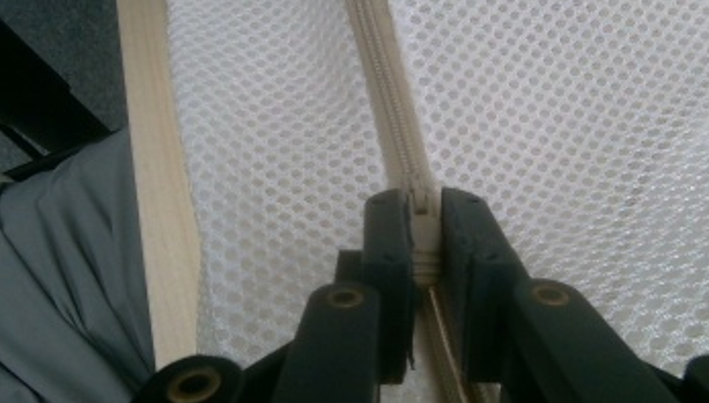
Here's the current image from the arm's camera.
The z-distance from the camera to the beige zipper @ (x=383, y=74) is 12.0 centimetres.
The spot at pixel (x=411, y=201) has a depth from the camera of 10.2 centimetres.
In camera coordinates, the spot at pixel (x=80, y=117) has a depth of 39.9 centimetres.
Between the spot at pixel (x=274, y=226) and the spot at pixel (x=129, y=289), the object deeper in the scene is the spot at pixel (x=129, y=289).
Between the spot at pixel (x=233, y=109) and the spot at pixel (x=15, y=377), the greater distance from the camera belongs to the spot at pixel (x=15, y=377).
